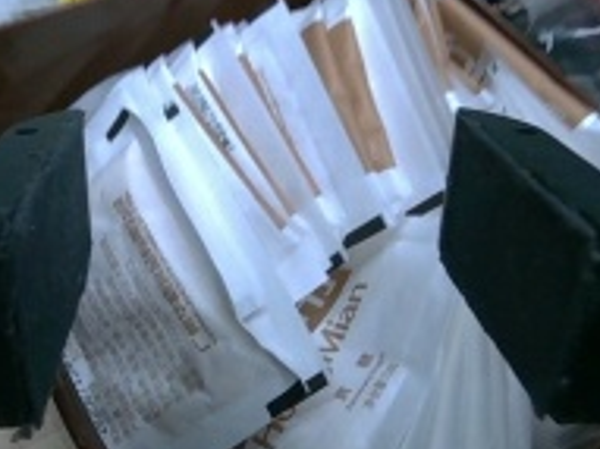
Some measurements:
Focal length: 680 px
(1) How far is the white sachets located at [249, 274] from where the picture was taken, in millimeters? No need to be exact. Answer in JSON.
Solution: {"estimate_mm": 134}
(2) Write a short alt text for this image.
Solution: Gripper jaws above a box of white sachets
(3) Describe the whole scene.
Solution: Many white packets with brown panels and lettering stand close together in a brown container, with a few lying at an angle in front. Two dark gripper jaws come in from the left and right sides. The image is a little blurry, and some of the packets have small black marks along their edges.
(4) For this image, determine the depth of point [460, 390]. In millimeters, please. No need to be exact. Answer in JSON.
Solution: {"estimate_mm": 117}
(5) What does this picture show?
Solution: A gripper with two dark jaws is positioned over a box packed with white sachets that have brown printing.
